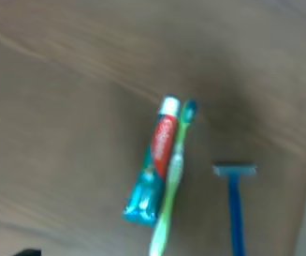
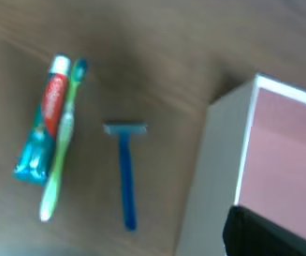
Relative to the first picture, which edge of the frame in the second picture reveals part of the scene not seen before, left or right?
Right

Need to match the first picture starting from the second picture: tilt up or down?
Up

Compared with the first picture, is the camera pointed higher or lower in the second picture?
Lower

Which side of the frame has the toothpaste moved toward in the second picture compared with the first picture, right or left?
Left

